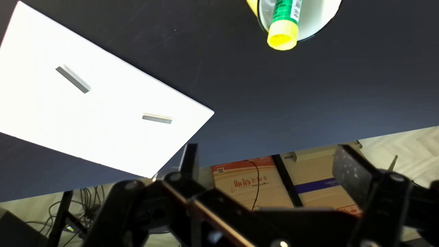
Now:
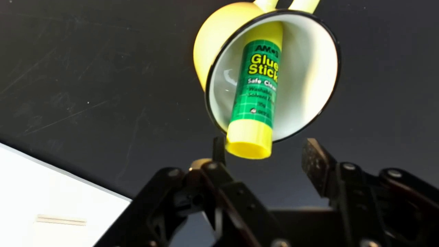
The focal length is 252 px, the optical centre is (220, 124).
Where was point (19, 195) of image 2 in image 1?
[133, 97]
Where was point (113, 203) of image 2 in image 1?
[189, 105]
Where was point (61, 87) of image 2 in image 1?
[159, 19]
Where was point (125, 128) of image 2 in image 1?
[198, 48]
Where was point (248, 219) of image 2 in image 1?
on the gripper
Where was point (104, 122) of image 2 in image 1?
[184, 44]
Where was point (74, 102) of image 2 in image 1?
[167, 30]
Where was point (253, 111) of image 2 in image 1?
[289, 19]
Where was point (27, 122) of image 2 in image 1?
[139, 45]
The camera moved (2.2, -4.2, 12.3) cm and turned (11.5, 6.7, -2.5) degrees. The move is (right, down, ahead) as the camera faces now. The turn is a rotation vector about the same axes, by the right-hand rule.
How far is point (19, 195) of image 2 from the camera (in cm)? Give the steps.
Same point in image 1: (133, 97)
Lens distortion: small
Corrected for the turn = (133, 97) rotated by (-11.5, -6.7, 2.5) degrees = (99, 143)
Disparity in x = 99 - 19 = 80 px
Pixels from centre = 99 - 220 = -121 px
Depth = (focal length * move right - pixels from centre * move ahead) / disparity = (252 * 2.2 - (-121) * 12.3) / 80 = (554.4 - (-1488.3)) / 80 = 2042.7 / 80 = 25.5 cm
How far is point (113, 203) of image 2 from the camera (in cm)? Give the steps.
Same point in image 1: (189, 105)
Lens distortion: small
Corrected for the turn = (189, 105) rotated by (-11.5, -6.7, 2.5) degrees = (158, 154)
Disparity in y = 154 - 203 = -49 px
Pixels from centre = 154 - 124 = 30 px
Depth = (focal length * move down - pixels from centre * move ahead) / disparity = (252 * (-4.2) - 30 * 12.3) / (-49) = (-1058.4 - 369) / (-49) = -1427.4 / (-49) = 29.1 cm
